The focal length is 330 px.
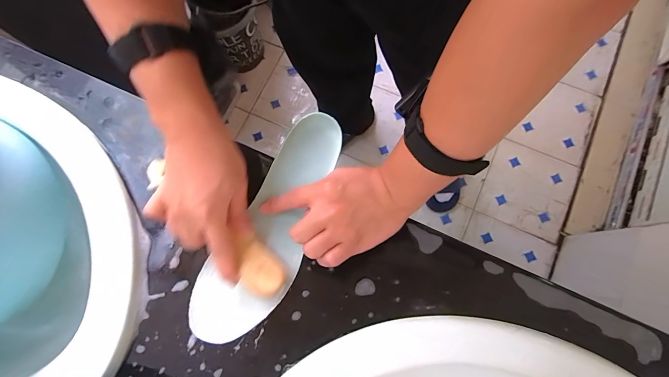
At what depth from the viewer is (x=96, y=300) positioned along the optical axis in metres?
0.347

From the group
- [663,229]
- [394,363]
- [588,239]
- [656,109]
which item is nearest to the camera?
[394,363]

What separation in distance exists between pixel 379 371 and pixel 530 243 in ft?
3.265

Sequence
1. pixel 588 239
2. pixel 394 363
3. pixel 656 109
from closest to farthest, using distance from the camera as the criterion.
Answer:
pixel 394 363 → pixel 588 239 → pixel 656 109

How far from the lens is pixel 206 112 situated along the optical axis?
300 millimetres

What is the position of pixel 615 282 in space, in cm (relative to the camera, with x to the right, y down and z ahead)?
(72.6, 24.2, 84.5)

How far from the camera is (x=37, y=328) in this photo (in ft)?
1.225

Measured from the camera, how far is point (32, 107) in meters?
0.471

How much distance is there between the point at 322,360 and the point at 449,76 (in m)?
0.291

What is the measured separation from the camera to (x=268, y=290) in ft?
1.096

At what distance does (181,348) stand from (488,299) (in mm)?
329

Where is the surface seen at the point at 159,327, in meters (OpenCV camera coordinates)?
(-0.187, 0.149, 0.350)

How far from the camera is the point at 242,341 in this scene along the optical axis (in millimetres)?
344

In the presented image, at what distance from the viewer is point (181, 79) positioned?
0.281 m

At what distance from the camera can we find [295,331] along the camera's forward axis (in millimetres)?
345

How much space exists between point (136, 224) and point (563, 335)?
47.5 cm

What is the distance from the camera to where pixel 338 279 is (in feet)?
1.181

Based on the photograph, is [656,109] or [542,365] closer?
[542,365]

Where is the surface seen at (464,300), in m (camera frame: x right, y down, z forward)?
(0.138, 0.119, 0.349)

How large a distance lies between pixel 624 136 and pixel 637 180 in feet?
0.593

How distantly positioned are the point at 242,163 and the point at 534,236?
1129 mm

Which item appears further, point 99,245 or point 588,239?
point 588,239

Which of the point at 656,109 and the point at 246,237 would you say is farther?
the point at 656,109
